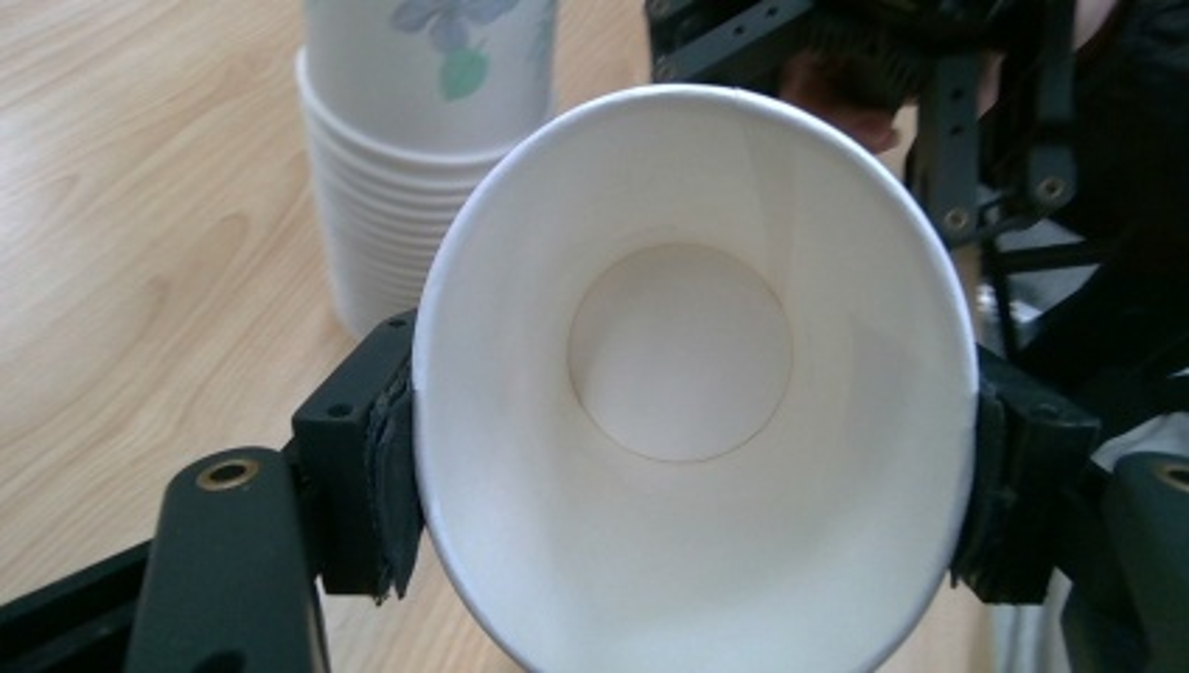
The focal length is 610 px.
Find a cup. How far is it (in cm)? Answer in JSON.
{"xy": [688, 365], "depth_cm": 11.7}
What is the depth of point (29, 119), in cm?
25.8
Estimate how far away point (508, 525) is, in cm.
8.6
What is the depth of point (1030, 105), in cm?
15.2
